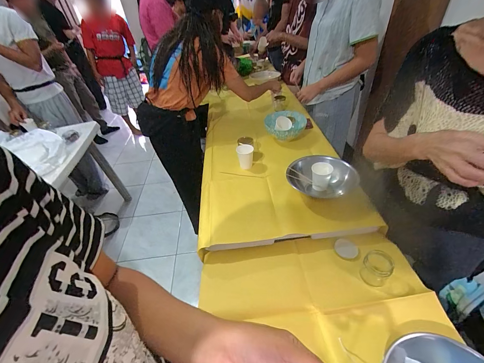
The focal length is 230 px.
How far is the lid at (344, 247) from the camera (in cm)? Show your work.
Endpoints: (333, 248), (358, 248)
Physical span ≈ 7.8 cm
Span in the image = 358 - 333 = 25 px
Distance = focal length × physical span / span in the image = 230 × 7.8 / 25 = 71.8 cm
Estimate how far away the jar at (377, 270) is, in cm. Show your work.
Endpoints: (377, 250), (377, 287)
Physical span ≈ 10.2 cm
Span in the image = 287 - 250 = 37 px
Distance = focal length × physical span / span in the image = 230 × 10.2 / 37 = 63.4 cm
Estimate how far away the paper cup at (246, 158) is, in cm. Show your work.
Endpoints: (245, 144), (245, 169)
Physical span ≈ 11.1 cm
Span in the image = 169 - 144 = 25 px
Distance = focal length × physical span / span in the image = 230 × 11.1 / 25 = 102.1 cm
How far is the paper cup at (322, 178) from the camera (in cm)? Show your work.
Endpoints: (322, 162), (322, 191)
Physical span ≈ 11.0 cm
Span in the image = 191 - 162 = 29 px
Distance = focal length × physical span / span in the image = 230 × 11.0 / 29 = 87.2 cm
